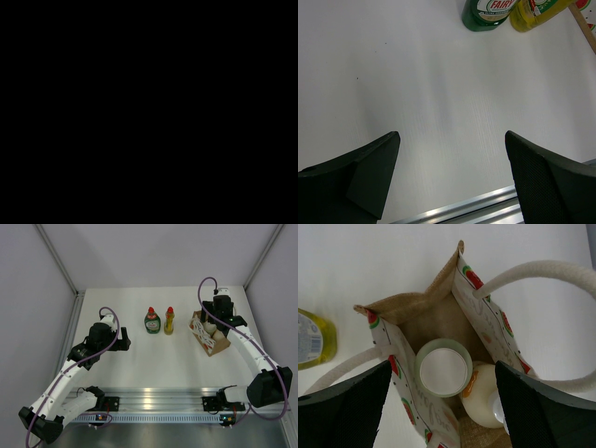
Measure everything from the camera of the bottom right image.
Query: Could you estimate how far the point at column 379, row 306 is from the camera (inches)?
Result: 7.4 in
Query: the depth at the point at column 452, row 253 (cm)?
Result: 35.1 cm
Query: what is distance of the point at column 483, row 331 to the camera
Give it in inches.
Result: 12.1 in
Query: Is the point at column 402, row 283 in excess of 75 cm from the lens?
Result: No
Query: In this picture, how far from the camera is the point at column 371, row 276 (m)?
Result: 0.340 m
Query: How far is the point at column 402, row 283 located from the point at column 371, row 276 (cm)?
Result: 5.8 cm
